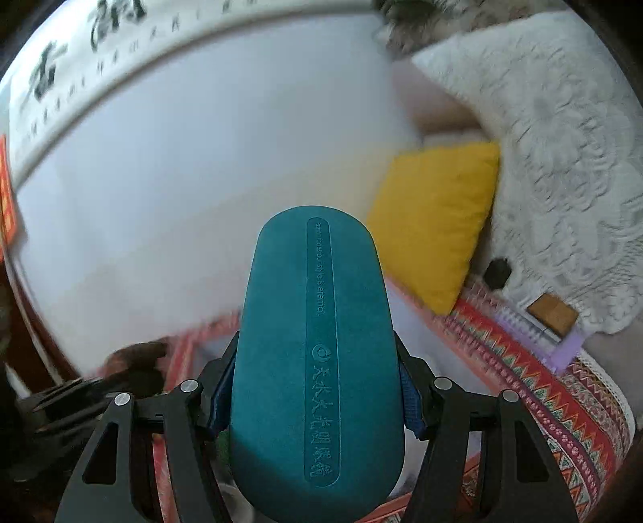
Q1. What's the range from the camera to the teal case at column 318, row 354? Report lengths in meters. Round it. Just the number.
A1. 0.08

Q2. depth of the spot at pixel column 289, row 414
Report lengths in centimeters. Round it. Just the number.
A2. 7

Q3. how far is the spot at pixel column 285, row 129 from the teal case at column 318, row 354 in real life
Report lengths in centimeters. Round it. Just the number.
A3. 70

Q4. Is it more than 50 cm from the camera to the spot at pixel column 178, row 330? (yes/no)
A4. Yes.

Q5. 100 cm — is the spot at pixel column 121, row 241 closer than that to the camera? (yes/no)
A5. Yes.

